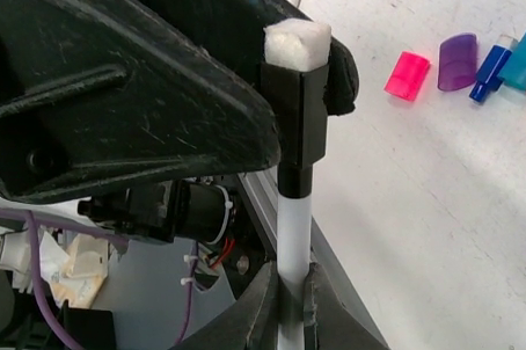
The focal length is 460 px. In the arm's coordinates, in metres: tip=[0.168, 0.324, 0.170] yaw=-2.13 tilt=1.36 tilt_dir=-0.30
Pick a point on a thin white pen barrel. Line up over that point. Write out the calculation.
Thin white pen barrel: at (294, 230)
Where the gripper would land: (523, 320)
Error right in the image ~ 0.026 m (measured parallel to the ground, though from here the point appears left of the landing spot)
Error up in the image ~ 0.004 m
Image right, in the arm's axes = (cos(yaw), sin(yaw)) = (cos(-2.13), sin(-2.13)) = (-0.531, -0.848)
Image up, in the arm's axes = (-sin(yaw), cos(yaw)) = (0.848, -0.531)
Move = error right * image right + error up * image up = 0.026 * (-0.531, -0.848) + 0.004 * (0.848, -0.531) = (-0.010, -0.024) m
Target = tip + move = (0.168, 0.324) + (-0.010, -0.024) = (0.158, 0.300) m
Distance to move = sqrt((-0.010)**2 + (-0.024)**2) = 0.026 m
Lined up to begin with (within 0.02 m)? 0.026 >= 0.02, so no
